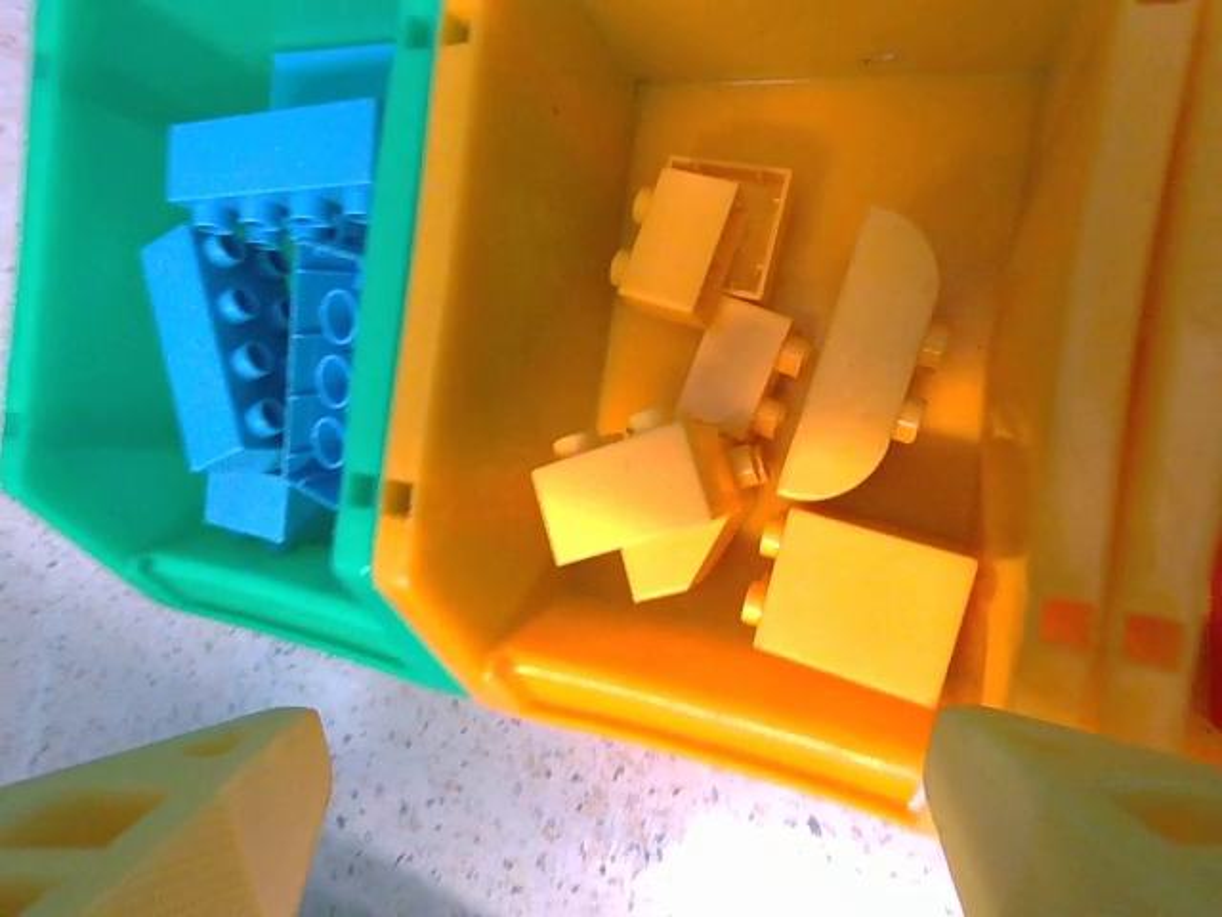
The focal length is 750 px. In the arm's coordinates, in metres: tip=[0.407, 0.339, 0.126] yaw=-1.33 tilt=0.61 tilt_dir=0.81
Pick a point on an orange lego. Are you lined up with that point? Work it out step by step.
Orange lego: at (860, 602)
Spot straight below the gripper: (746, 638)
Gap right in the image: about 0.024 m
Gap up in the image: about 0.009 m
Image right, in the arm's axes = (cos(yaw), sin(yaw)) = (cos(-1.33), sin(-1.33)) = (0.238, -0.971)
Image up, in the arm's axes = (-sin(yaw), cos(yaw)) = (0.971, 0.238)
Move = gap right * image right + gap up * image up = 0.024 * (0.238, -0.971) + 0.009 * (0.971, 0.238) = (0.014, -0.021) m
Target = tip + move = (0.407, 0.339) + (0.014, -0.021) = (0.421, 0.318) m
Distance to move = sqrt(0.014^2 + (-0.021)^2) = 0.025 m
Lined up (within 0.02 m)? 0.025 >= 0.02, so no
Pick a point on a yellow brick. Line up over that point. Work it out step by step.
Yellow brick: at (646, 486)
Spot straight below the gripper: (746, 638)
Gap right in the image: about -0.010 m
Gap up in the image: about 0.033 m
Image right, in the arm's axes = (cos(yaw), sin(yaw)) = (cos(-1.33), sin(-1.33)) = (0.238, -0.971)
Image up, in the arm's axes = (-sin(yaw), cos(yaw)) = (0.971, 0.238)
Move = gap right * image right + gap up * image up = -0.010 * (0.238, -0.971) + 0.033 * (0.971, 0.238) = (0.030, 0.018) m
Target = tip + move = (0.407, 0.339) + (0.030, 0.018) = (0.437, 0.357) m
Distance to move = sqrt(0.030^2 + 0.018^2) = 0.035 m
Lined up to begin with (within 0.02 m)? 0.035 >= 0.02, so no
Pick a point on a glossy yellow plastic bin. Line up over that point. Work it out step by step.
Glossy yellow plastic bin: at (1016, 125)
Spot straight below the gripper: (746, 638)
Gap right in the image: about 0.060 m
Gap up in the image: about 0.115 m
Image right, in the arm's axes = (cos(yaw), sin(yaw)) = (cos(-1.33), sin(-1.33)) = (0.238, -0.971)
Image up, in the arm's axes = (-sin(yaw), cos(yaw)) = (0.971, 0.238)
Move = gap right * image right + gap up * image up = 0.060 * (0.238, -0.971) + 0.115 * (0.971, 0.238) = (0.126, -0.031) m
Target = tip + move = (0.407, 0.339) + (0.126, -0.031) = (0.533, 0.308) m
Distance to move = sqrt(0.126^2 + (-0.031)^2) = 0.130 m
Lined up to begin with (within 0.02 m)? 0.130 >= 0.02, so no
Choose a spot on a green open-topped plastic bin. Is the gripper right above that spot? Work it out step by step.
Green open-topped plastic bin: at (125, 67)
Spot straight below the gripper: (746, 638)
Gap right in the image: about -0.150 m
Gap up in the image: about 0.144 m
Image right, in the arm's axes = (cos(yaw), sin(yaw)) = (cos(-1.33), sin(-1.33)) = (0.238, -0.971)
Image up, in the arm's axes = (-sin(yaw), cos(yaw)) = (0.971, 0.238)
Move = gap right * image right + gap up * image up = -0.150 * (0.238, -0.971) + 0.144 * (0.971, 0.238) = (0.104, 0.180) m
Target = tip + move = (0.407, 0.339) + (0.104, 0.180) = (0.511, 0.519) m
Distance to move = sqrt(0.104^2 + 0.180^2) = 0.208 m
Lined up (within 0.02 m)? 0.208 >= 0.02, so no
